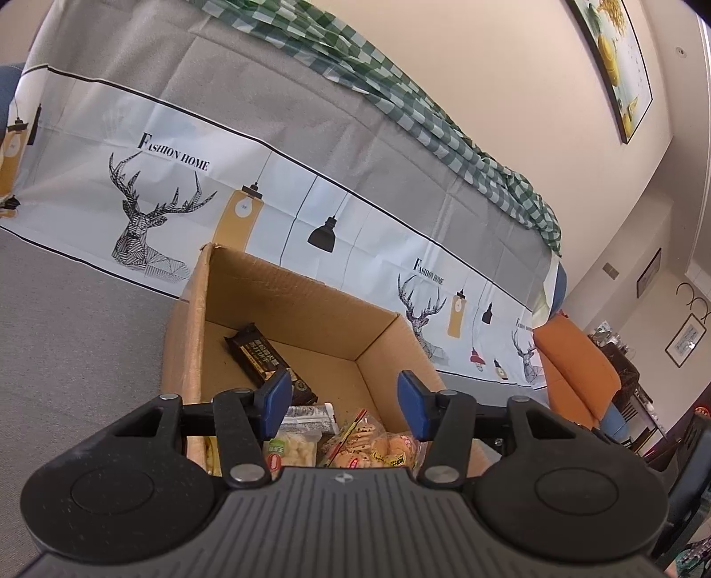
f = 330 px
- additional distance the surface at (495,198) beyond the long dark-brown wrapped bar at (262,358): 0.46 metres
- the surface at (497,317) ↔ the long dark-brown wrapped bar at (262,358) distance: 0.87 metres
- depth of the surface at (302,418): 0.30 metres
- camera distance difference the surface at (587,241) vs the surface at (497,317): 0.41 metres
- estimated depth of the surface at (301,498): 0.05 metres
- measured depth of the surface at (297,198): 0.57 metres
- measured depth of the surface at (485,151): 0.85 metres
